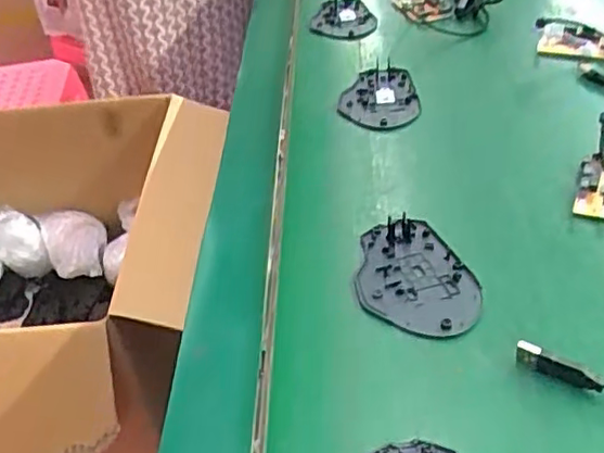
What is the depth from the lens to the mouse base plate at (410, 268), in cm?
44.8
